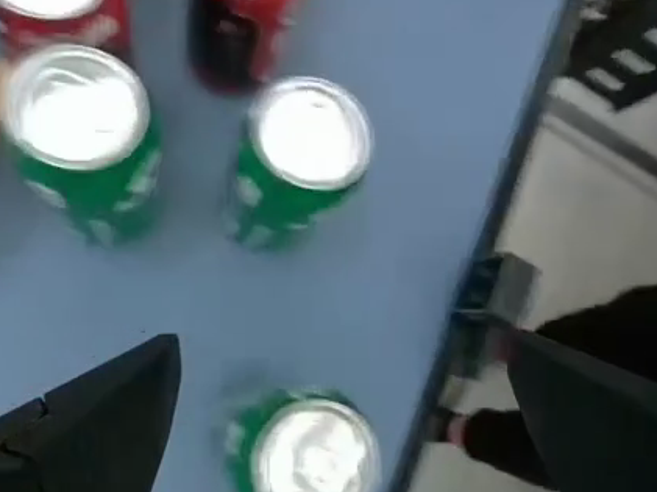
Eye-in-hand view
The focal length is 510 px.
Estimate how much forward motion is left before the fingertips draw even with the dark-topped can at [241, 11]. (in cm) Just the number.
19.1
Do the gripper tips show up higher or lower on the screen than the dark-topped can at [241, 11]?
lower
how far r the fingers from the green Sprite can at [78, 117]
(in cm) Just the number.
17.7
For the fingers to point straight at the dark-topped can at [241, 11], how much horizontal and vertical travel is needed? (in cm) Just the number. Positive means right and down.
-4.1, -9.1
